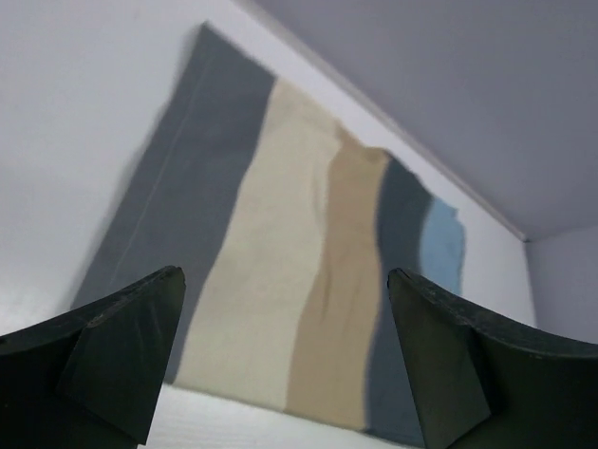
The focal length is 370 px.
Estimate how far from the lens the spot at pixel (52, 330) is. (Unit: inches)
3.3 inches.
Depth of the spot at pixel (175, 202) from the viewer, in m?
0.349 metres.
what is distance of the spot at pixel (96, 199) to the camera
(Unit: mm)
308 millimetres.
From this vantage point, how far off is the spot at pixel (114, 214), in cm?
31.3 centimetres.
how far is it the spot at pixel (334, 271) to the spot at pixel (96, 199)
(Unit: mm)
264 millimetres.
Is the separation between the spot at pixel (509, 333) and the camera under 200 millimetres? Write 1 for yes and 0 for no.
1
